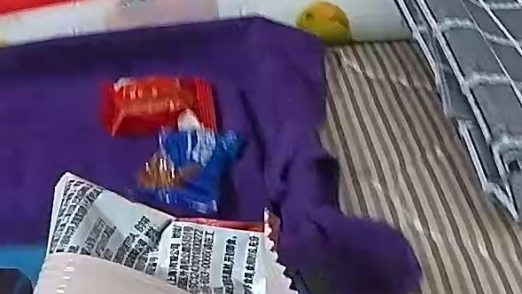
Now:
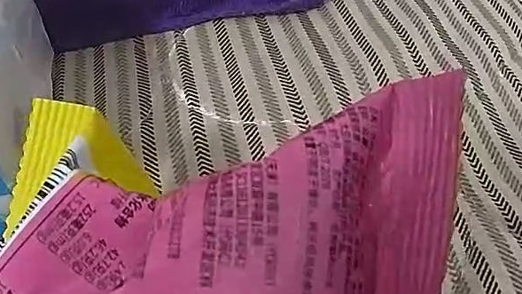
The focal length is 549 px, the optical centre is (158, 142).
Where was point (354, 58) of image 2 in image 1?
out of view
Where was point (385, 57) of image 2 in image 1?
out of view
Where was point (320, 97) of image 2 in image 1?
out of view
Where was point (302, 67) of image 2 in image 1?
out of view
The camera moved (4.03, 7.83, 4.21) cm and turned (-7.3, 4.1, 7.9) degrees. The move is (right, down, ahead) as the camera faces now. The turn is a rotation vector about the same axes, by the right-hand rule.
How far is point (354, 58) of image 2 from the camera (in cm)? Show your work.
Match in image 1: out of view, so can't triangulate
Depth by eye ~ 17.6 cm
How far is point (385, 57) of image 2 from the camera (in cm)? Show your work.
Match in image 1: out of view, so can't triangulate
Depth by eye ~ 17.4 cm
